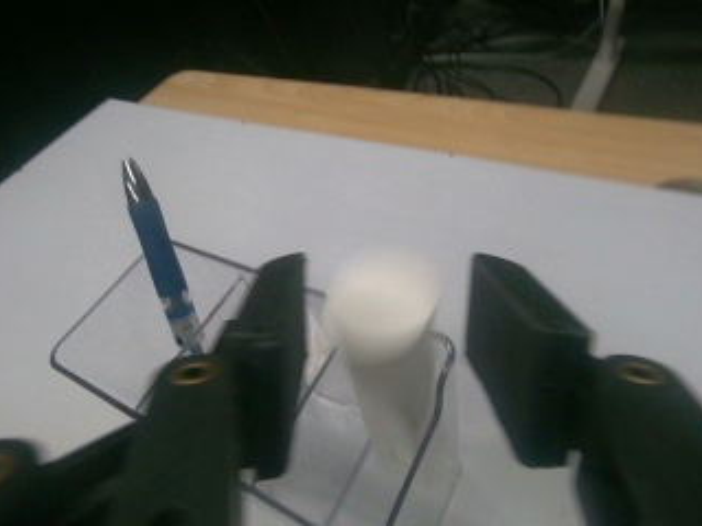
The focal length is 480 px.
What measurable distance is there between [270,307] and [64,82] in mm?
973

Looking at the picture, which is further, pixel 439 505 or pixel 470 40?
pixel 470 40

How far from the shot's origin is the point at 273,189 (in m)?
0.36

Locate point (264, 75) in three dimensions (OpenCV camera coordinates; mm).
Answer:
(-256, -552, 1395)

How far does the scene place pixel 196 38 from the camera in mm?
1175

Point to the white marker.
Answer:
(385, 329)

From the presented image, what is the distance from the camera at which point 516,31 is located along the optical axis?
5.782 ft

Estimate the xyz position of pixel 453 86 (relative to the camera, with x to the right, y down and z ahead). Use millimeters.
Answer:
(341, -593, 1607)

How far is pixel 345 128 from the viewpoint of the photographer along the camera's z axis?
1.402 ft

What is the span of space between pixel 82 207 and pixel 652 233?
0.42 meters

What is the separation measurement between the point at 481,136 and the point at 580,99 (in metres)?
1.21

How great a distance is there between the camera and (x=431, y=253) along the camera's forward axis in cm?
28.8

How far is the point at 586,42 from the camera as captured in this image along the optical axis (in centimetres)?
156.1

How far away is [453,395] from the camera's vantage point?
0.23m

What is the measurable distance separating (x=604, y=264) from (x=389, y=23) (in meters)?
1.50

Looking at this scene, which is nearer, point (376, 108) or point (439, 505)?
point (439, 505)

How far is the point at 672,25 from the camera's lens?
62.11 inches

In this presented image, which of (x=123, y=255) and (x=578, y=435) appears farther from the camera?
(x=123, y=255)
